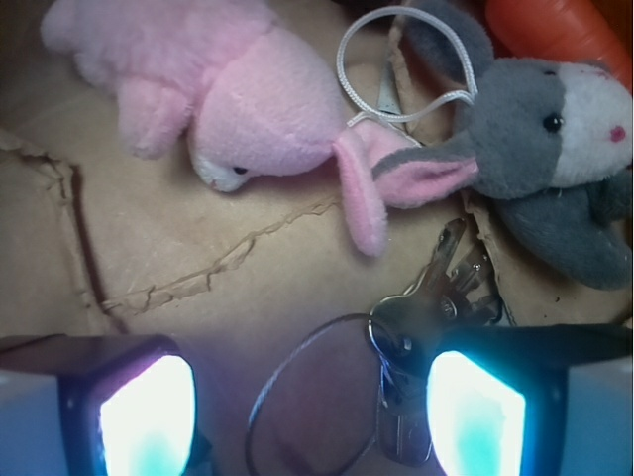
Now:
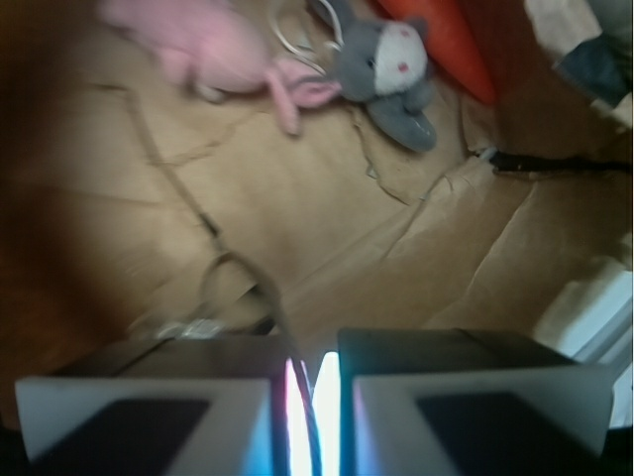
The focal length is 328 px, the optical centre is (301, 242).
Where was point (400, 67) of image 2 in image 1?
[614, 134]
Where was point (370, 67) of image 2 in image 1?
[553, 133]
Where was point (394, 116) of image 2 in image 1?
[570, 228]
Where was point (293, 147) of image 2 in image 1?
[365, 277]
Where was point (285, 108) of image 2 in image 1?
[369, 208]
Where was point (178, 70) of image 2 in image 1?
[154, 124]
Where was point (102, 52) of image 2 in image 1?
[36, 99]
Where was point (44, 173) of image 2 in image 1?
out of view
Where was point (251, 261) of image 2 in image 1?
out of view
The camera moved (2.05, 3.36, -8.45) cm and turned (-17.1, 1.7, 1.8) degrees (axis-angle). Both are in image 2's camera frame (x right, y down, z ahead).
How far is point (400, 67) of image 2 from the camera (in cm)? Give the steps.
Match in image 1: (614, 134)
Lens distortion: too large to triangulate
Estimated depth: about 13.8 cm
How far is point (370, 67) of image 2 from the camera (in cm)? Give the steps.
Match in image 1: (553, 133)
Lens distortion: too large to triangulate
Estimated depth: about 14.2 cm
